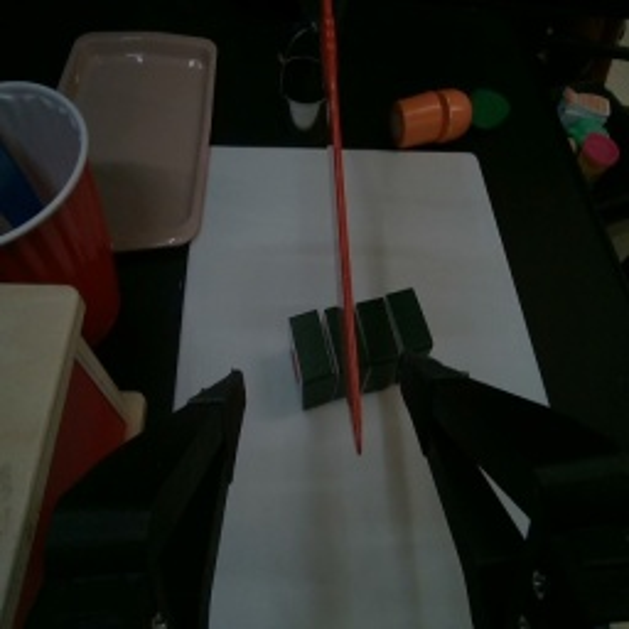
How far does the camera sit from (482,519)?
0.106 m

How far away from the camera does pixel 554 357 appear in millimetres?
309

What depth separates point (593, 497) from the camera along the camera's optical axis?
0.071 m

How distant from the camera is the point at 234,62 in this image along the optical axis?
46.2 centimetres

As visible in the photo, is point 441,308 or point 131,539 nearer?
point 131,539

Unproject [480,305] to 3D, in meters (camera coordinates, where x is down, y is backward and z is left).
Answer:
(-0.006, -0.327, -0.142)

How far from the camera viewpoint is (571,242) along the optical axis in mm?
365

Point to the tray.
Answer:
(143, 138)

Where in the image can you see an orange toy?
(431, 116)

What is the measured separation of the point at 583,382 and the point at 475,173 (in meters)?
0.185

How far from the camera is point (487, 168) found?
404 millimetres

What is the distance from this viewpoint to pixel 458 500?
11.0 centimetres

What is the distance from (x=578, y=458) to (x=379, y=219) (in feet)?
0.994

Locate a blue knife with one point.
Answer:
(20, 178)

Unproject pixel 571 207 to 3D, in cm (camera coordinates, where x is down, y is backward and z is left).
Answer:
(-8.3, -38.5, -26.2)

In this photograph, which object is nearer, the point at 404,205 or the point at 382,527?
the point at 382,527

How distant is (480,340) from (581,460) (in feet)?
0.832

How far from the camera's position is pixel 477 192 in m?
0.384

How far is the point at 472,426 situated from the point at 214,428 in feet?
0.231
